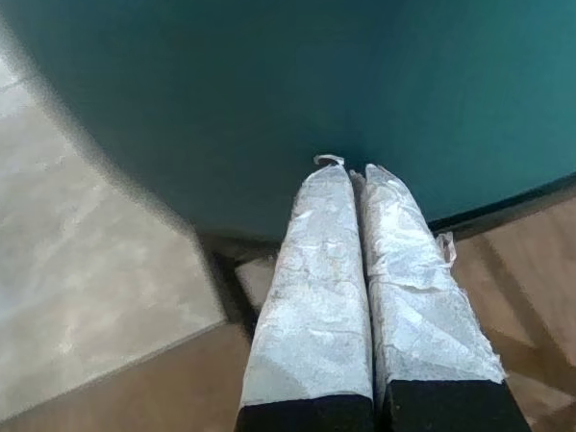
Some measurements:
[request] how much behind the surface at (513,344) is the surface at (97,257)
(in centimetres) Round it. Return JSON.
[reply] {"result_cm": 15}
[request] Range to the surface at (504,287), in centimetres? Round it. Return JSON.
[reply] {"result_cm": 78}
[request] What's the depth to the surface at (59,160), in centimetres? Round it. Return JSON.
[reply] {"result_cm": 100}
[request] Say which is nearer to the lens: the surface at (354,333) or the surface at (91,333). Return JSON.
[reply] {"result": "surface at (354,333)"}
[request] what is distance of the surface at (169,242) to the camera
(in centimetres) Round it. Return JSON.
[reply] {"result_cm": 89}
